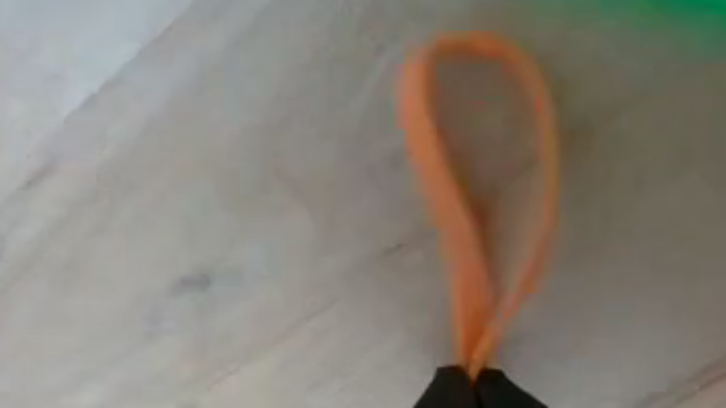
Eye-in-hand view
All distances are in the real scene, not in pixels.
Straight-line distance, point (402, 91) to point (165, 378): 66 millimeters.
Checking point (402, 91) against point (165, 378), the farther from the camera turns out to be point (165, 378).
A string stretched from point (638, 236) to point (251, 349) would measure 67 millimeters.
From where the picture was taken, point (694, 140) is about 96 millimeters away.
The distance between the camera and point (251, 349) comes out to 115 millimeters.
